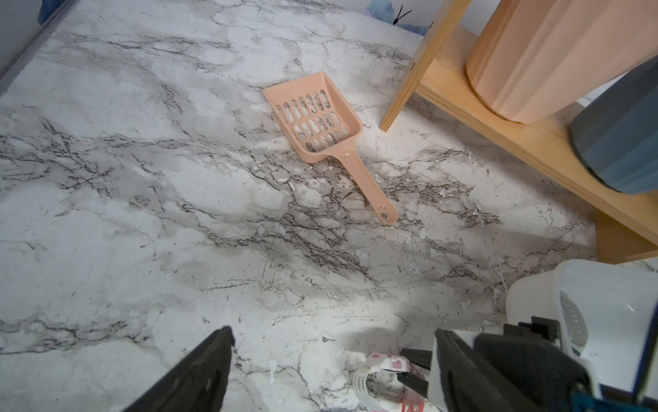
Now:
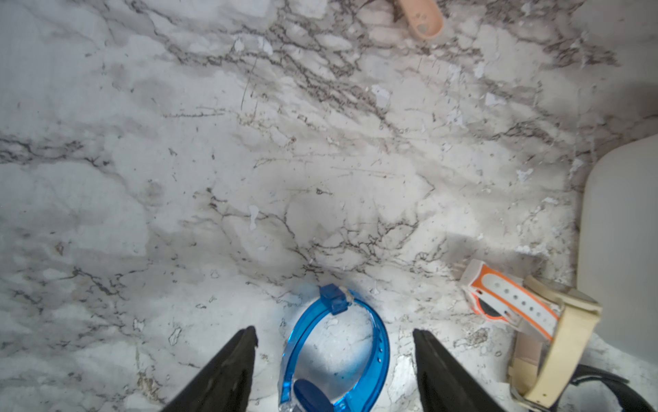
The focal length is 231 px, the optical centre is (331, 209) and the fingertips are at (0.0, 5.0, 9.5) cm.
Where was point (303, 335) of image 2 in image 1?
out of view
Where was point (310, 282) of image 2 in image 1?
out of view
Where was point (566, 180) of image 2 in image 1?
[493, 305]
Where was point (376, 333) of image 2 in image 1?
out of view
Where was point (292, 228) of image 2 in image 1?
[304, 376]
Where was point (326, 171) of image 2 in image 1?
[328, 321]
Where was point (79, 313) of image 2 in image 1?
out of view
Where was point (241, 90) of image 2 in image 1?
[262, 262]
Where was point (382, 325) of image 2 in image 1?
out of view
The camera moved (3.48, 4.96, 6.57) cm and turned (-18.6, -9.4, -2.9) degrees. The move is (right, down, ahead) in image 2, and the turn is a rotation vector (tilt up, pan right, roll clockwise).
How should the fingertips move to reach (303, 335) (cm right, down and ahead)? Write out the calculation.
Match in image 1: out of view, so can't triangulate
Estimated depth: about 13.1 cm
Right of the camera: about -1.6 cm
Down from the camera: about 6.7 cm
Offset = (right, down, depth) - fingertips = (-1.6, 6.7, 13.1) - (0.0, 5.0, 9.5) = (-1.6, 1.7, 3.6) cm
Between the fingers? no
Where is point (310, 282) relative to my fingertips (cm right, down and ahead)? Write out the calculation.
Match in image 1: out of view, so can't triangulate
Estimated depth: about 15.9 cm
Right of the camera: about -1.5 cm
Down from the camera: about 4.7 cm
Offset = (right, down, depth) - fingertips = (-1.5, 4.7, 15.9) - (0.0, 5.0, 9.5) = (-1.5, -0.3, 6.4) cm
Between the fingers? no
